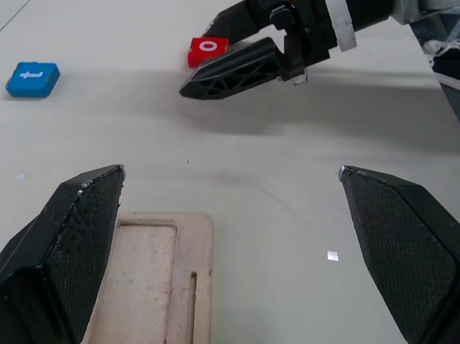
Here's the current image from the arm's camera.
How wide does the hand have to open to take the blue block at (34, 80), in centimeters? Round it. Don't use digits.
Three centimetres
What is the distance between the camera and the blue block at (34, 80), in centimeters? Round it. Don't use digits.
Twenty-four centimetres
